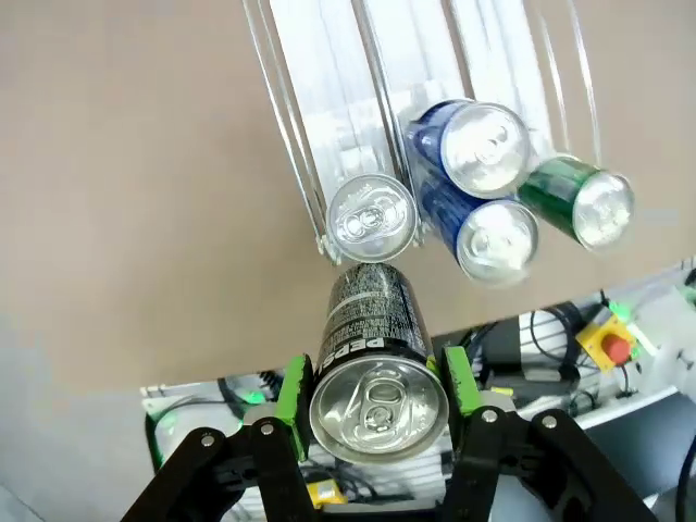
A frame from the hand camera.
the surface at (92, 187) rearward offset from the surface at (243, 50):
46 mm.
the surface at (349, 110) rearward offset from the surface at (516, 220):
103 mm.
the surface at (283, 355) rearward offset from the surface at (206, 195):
69 mm.
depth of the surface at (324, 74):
299 mm.
